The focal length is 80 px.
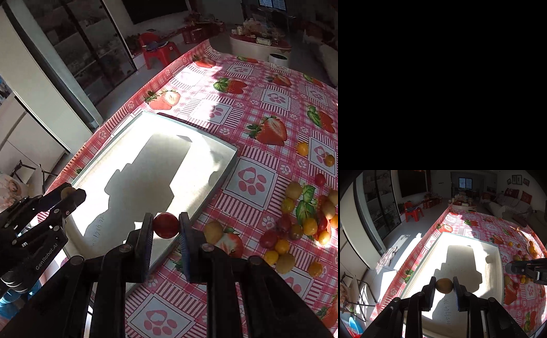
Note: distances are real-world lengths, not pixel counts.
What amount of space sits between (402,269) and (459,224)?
0.349 meters

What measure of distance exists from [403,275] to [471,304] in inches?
6.60

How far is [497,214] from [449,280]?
6.719ft

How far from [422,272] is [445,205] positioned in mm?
3390

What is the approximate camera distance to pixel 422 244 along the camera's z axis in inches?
9.35

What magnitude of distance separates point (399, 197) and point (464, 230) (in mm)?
2330

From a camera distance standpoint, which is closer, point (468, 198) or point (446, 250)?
point (446, 250)

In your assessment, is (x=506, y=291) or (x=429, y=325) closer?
(x=429, y=325)

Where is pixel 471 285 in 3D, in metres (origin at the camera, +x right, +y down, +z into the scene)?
(0.065, 0.065, 0.178)

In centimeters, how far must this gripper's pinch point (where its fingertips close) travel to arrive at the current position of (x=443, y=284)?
2.1

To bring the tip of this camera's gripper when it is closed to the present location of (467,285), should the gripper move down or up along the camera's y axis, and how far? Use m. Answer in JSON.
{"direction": "down", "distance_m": 0.029}

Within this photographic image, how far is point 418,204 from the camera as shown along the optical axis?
2188 millimetres

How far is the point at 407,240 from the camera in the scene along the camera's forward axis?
1.259 metres

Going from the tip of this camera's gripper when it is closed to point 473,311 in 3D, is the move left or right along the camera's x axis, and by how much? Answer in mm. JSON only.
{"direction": "right", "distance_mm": 25}

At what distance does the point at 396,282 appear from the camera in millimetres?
152

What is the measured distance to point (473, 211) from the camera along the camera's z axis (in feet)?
4.684

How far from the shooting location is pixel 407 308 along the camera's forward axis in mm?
62

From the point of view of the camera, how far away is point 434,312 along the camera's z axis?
0.140 meters

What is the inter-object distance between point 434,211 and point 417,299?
267.6 cm

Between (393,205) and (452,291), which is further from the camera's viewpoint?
(393,205)

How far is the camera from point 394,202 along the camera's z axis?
1250 millimetres

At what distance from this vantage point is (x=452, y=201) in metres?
1.578

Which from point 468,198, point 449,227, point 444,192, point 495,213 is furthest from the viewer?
point 444,192

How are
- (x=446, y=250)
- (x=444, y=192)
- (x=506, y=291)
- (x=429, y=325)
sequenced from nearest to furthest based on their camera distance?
(x=429, y=325) → (x=506, y=291) → (x=446, y=250) → (x=444, y=192)

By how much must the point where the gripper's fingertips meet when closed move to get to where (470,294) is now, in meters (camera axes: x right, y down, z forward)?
(0.027, 0.003, -0.056)

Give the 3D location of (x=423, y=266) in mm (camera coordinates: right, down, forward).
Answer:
(-54, 22, 199)

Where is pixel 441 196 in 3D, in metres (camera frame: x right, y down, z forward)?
(-0.177, -3.674, 3.662)
